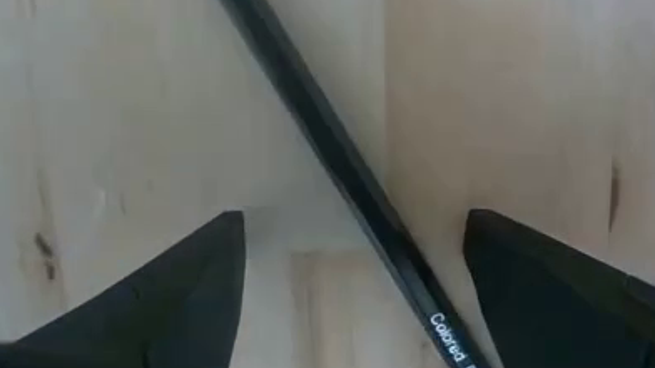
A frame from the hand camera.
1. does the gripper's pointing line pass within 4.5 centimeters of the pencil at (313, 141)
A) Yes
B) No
A) Yes
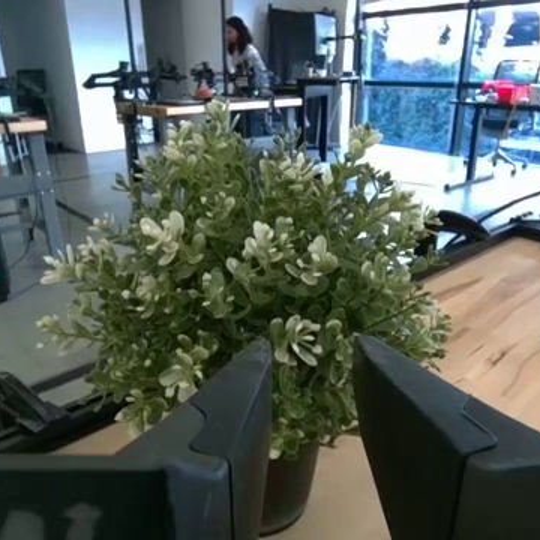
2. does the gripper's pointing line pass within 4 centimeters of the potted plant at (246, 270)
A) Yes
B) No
A) Yes
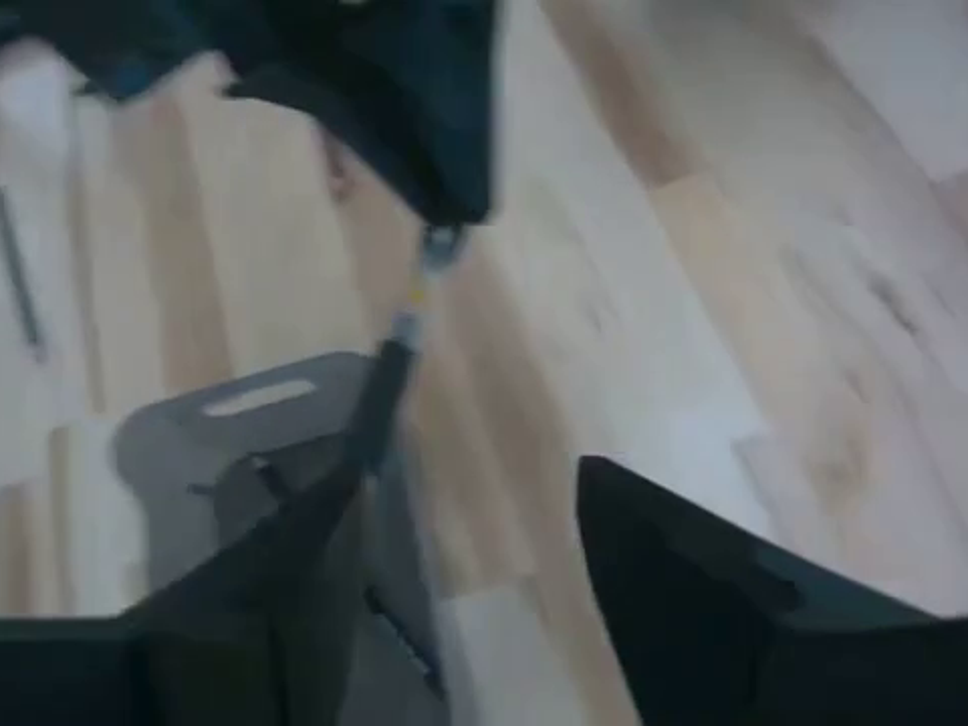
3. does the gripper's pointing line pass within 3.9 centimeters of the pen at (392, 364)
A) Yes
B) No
A) Yes
